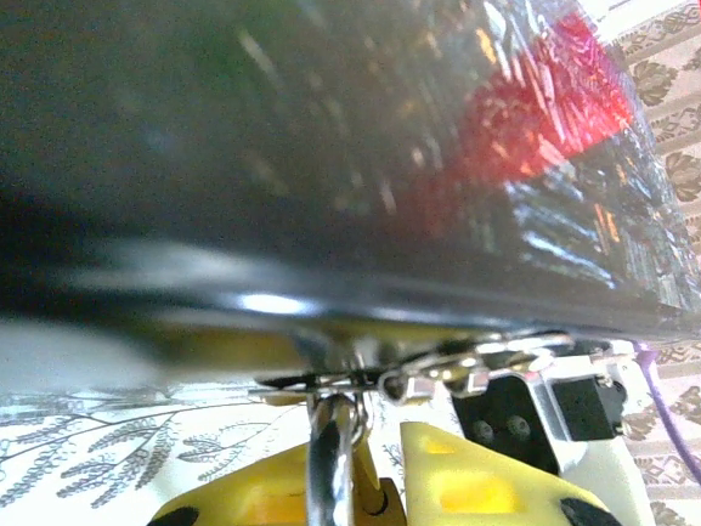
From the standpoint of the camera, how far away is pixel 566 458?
0.547 ft

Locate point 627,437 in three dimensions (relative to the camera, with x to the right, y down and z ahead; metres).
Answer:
(0.352, 0.222, 0.579)

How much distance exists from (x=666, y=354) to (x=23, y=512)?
669mm

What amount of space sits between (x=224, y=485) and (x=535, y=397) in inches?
5.32

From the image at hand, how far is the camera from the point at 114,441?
0.10 m

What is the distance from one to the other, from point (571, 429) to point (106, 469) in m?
0.15

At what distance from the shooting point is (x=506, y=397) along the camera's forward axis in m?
0.18

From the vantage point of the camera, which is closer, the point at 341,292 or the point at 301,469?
the point at 341,292

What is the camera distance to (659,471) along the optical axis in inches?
21.79

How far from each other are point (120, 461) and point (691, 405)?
25.79 inches

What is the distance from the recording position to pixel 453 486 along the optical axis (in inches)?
2.71

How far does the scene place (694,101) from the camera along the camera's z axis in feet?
1.95

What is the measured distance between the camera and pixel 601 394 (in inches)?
6.50

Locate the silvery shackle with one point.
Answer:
[331, 464]

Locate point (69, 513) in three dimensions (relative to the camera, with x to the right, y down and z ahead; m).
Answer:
(-0.055, 0.049, 0.093)

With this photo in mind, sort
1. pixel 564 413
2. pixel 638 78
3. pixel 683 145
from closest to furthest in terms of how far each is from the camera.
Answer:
pixel 564 413, pixel 683 145, pixel 638 78

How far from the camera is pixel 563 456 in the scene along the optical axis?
166 millimetres

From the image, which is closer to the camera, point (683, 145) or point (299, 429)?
point (299, 429)
